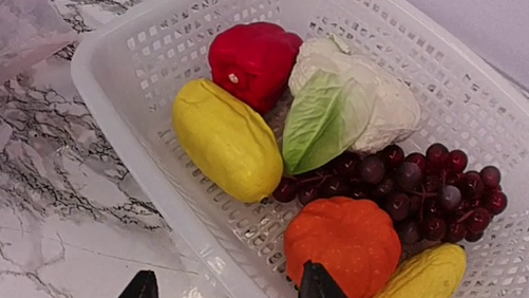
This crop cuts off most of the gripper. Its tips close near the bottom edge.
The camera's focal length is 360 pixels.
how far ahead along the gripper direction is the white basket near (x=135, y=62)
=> about 20.4 cm
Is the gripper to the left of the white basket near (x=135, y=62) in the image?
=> no
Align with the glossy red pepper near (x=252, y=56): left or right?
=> right
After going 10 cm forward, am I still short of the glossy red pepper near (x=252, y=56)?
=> yes
